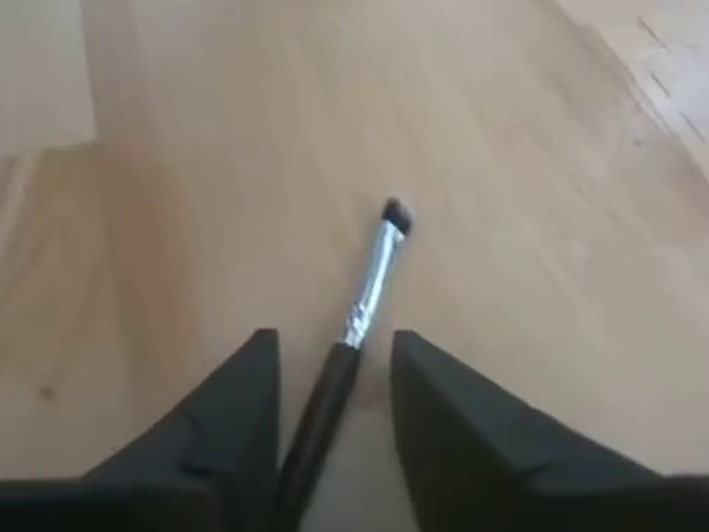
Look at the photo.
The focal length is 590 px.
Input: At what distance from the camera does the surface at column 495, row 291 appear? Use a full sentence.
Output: The depth of the surface at column 495, row 291 is 11.7 centimetres.
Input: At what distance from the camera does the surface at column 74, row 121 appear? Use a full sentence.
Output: The depth of the surface at column 74, row 121 is 12.0 centimetres.
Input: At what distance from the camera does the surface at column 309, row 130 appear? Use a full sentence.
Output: The depth of the surface at column 309, row 130 is 12.8 centimetres.
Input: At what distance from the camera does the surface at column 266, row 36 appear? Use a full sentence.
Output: The depth of the surface at column 266, row 36 is 14.0 centimetres.
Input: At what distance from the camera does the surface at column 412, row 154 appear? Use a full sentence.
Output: The depth of the surface at column 412, row 154 is 13.0 centimetres.
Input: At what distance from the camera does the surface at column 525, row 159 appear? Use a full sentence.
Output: The depth of the surface at column 525, row 159 is 13.3 centimetres.
